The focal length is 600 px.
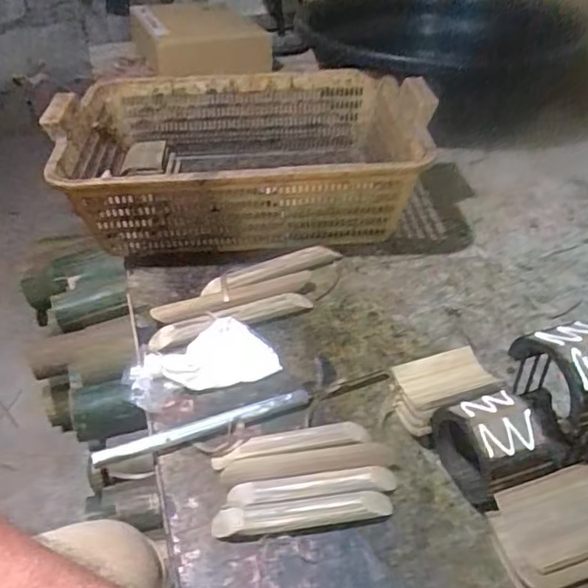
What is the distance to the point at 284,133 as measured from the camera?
84.5cm

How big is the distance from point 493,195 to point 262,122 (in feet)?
1.056

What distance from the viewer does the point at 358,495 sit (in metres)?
0.413

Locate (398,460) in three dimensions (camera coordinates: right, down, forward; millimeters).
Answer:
(76, 122, 438)

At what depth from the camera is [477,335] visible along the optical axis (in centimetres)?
55.4

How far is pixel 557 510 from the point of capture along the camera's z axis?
38.3 cm

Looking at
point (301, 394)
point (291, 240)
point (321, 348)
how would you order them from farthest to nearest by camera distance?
point (291, 240) → point (321, 348) → point (301, 394)

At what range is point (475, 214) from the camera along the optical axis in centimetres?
71.8

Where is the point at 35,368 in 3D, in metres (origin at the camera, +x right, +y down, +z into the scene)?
(-0.600, 0.172, 1.390)

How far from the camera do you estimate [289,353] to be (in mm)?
533

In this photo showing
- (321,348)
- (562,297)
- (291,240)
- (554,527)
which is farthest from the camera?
(291,240)

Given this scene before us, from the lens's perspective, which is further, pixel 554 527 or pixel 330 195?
pixel 330 195

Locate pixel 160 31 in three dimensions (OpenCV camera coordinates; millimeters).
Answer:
(-237, -467, 1064)

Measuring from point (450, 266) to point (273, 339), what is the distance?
220 millimetres

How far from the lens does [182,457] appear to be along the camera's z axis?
44.0cm

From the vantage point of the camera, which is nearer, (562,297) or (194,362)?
(194,362)

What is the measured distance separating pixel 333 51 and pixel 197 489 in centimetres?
85.2

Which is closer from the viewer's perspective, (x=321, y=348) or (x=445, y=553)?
(x=445, y=553)

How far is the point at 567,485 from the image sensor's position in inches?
15.44

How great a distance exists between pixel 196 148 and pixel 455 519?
605 mm

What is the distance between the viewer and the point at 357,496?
1.352 feet

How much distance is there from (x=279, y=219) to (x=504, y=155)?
39.3 centimetres

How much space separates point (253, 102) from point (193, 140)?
99 mm
